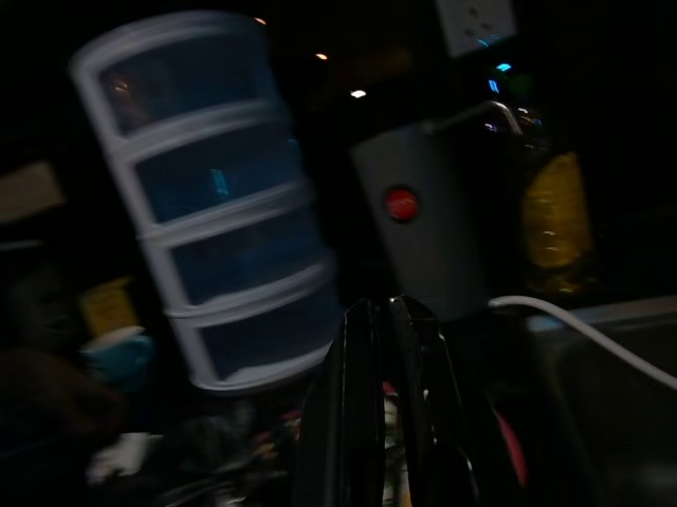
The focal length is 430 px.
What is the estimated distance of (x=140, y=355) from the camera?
25.58 inches

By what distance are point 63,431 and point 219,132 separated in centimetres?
42.4

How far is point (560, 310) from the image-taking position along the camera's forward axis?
0.51 metres

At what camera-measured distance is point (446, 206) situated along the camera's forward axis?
1.698 ft

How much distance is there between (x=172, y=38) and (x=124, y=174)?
0.16 m

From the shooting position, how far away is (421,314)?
9.1cm

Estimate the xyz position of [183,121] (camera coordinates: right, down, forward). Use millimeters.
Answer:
(-173, -141, 476)

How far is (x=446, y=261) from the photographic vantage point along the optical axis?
53.1 centimetres

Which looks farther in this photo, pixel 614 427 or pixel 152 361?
pixel 152 361

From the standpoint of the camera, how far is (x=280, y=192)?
1.708 ft

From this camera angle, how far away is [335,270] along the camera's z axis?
0.57 metres

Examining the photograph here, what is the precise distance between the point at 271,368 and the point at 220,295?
0.11m

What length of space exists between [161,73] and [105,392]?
0.40 metres

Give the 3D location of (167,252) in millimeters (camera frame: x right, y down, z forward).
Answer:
(-205, 3, 512)

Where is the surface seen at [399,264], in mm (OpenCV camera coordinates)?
(73, 18, 559)

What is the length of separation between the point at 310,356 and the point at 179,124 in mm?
311

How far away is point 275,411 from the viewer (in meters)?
0.43

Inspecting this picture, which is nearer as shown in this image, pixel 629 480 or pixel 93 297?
pixel 629 480

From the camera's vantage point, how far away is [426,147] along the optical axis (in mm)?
498

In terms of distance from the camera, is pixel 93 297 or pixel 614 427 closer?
pixel 614 427

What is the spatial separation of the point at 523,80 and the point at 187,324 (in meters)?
0.49
